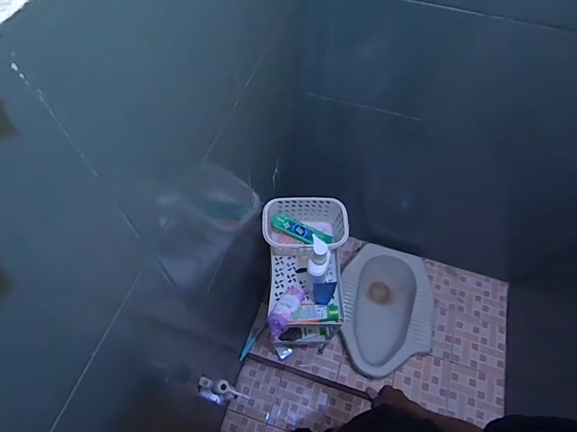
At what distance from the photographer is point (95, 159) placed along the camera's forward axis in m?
0.966

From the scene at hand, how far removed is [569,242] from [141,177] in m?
1.577

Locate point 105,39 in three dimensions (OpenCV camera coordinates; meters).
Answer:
(-0.457, -0.441, 0.916)

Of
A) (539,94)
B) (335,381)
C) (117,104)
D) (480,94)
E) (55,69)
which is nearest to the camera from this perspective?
(55,69)

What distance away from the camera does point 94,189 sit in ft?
3.139

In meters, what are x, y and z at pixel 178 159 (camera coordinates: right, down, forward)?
(-0.324, -0.167, 1.086)

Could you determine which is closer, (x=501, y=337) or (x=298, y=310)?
(x=298, y=310)

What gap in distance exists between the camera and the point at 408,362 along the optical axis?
4.657ft

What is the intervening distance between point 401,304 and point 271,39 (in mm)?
1221

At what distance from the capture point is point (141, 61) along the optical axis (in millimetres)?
964

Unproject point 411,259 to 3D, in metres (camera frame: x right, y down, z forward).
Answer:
(0.527, 0.184, 1.573)

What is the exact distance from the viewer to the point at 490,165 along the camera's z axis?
143.9 centimetres

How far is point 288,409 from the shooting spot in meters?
1.497

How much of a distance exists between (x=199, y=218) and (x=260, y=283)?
0.439 metres

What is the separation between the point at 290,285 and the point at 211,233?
27.8 cm

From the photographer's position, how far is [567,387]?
1.535 metres

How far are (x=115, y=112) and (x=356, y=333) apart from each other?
113.6cm

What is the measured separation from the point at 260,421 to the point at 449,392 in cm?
74.4

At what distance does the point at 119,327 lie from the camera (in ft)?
4.110

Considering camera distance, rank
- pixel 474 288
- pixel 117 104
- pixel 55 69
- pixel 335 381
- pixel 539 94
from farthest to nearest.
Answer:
pixel 474 288
pixel 335 381
pixel 539 94
pixel 117 104
pixel 55 69

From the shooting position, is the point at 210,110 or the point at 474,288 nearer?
the point at 210,110

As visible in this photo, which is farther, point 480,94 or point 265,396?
point 265,396

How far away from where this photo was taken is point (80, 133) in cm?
94.4
